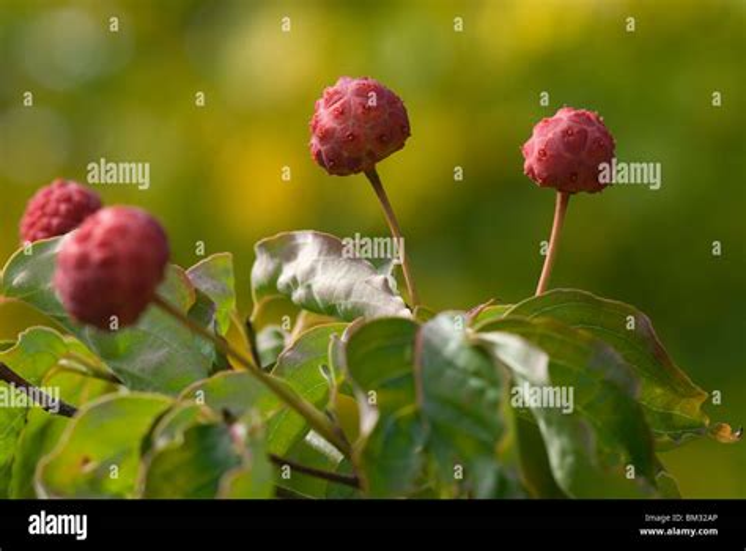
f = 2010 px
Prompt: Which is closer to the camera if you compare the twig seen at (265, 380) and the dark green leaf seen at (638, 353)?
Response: the twig

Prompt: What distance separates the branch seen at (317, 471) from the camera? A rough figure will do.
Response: about 40 centimeters

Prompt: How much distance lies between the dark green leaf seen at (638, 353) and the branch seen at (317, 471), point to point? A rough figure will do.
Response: about 8 centimeters

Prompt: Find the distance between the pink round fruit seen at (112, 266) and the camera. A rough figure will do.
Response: about 36 centimeters

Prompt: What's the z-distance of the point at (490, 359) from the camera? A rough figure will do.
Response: about 37 centimeters

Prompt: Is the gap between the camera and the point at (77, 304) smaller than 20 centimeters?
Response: nope

